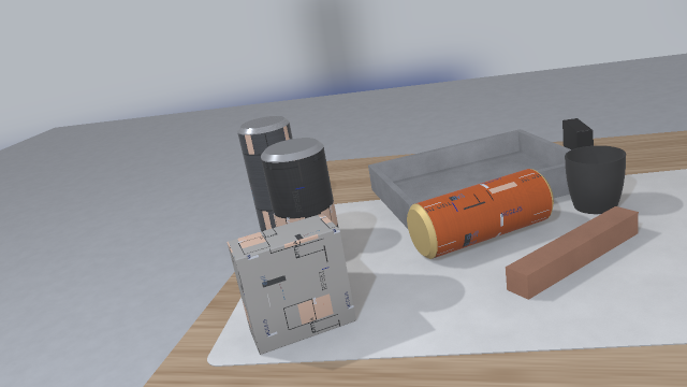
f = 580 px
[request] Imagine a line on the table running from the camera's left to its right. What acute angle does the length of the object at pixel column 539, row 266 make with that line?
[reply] 33°.
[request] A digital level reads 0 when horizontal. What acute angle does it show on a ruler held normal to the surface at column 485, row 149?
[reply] 0°.
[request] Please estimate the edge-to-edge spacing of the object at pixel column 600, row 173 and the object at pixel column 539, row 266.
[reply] 1.0 inches.
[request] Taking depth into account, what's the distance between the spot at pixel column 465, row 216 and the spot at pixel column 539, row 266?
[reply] 3.4 inches.
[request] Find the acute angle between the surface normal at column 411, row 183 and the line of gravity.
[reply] 1°.
